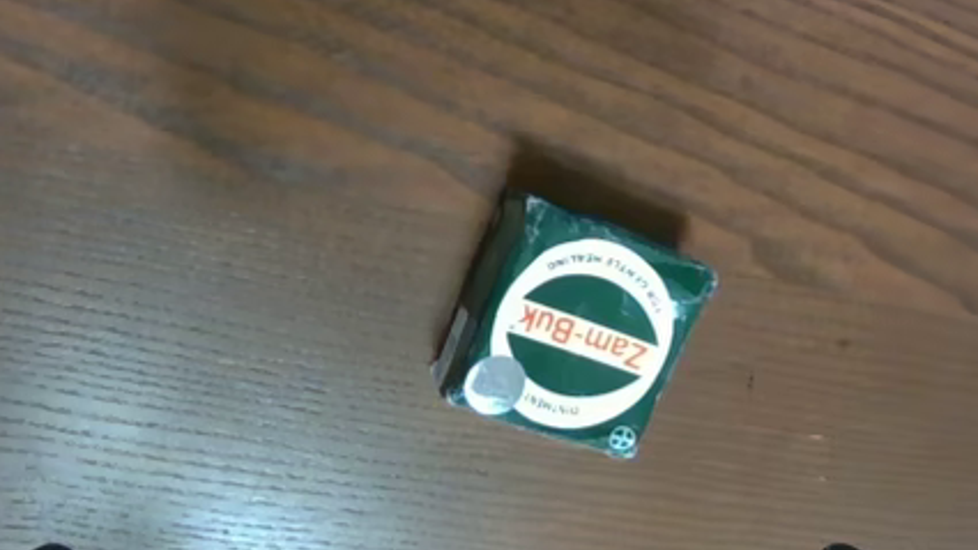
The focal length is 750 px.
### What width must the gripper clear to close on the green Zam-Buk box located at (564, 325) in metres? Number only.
0.066

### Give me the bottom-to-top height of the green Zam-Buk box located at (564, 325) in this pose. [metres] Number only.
0.027

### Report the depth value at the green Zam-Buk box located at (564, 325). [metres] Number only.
0.210

